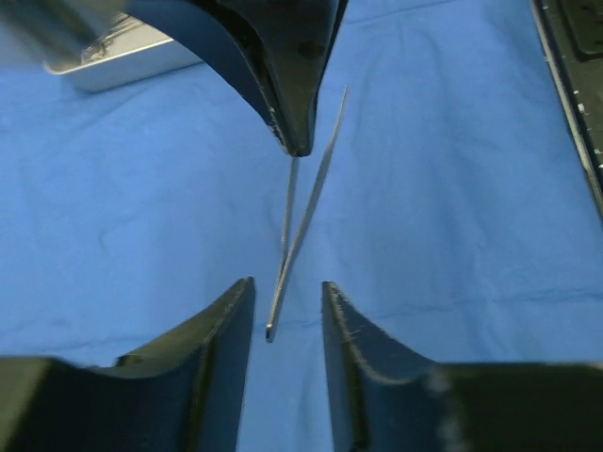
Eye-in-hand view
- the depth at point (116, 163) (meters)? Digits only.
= 0.401
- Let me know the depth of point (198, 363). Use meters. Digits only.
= 0.072
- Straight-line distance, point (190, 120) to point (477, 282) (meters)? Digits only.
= 0.325
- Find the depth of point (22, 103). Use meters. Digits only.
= 0.464
